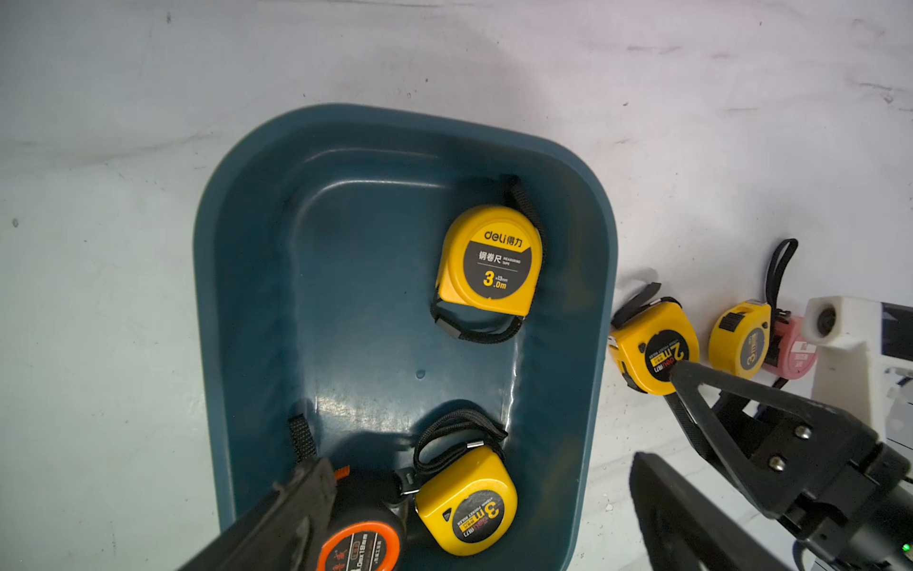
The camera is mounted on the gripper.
Query: Which way is the yellow tape measure located at (489, 262) from the gripper, left or right?
[a] right
[b] left
Result: a
Query: Which way is the dark teal storage box located at (237, 296) from the gripper, left or right?
[a] left
[b] right
Result: a
Query: Which way is the pink tape measure located at (791, 351) from the gripper, left or right?
[a] left
[b] right
Result: b
